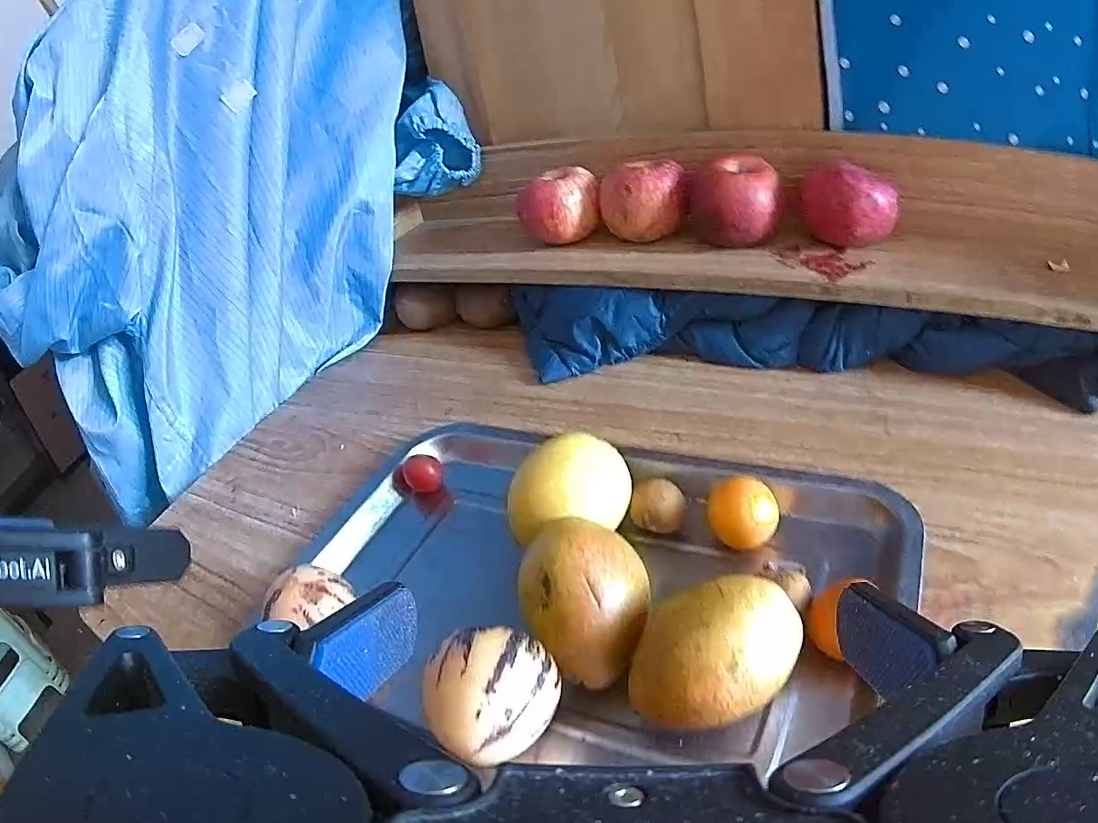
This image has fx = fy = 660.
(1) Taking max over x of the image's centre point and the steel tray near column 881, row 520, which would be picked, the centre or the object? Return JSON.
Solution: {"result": "the object"}
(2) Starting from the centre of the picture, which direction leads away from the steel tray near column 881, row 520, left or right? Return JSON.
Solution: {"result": "left"}
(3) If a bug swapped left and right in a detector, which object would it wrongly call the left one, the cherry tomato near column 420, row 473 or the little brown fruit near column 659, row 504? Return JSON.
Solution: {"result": "the little brown fruit"}
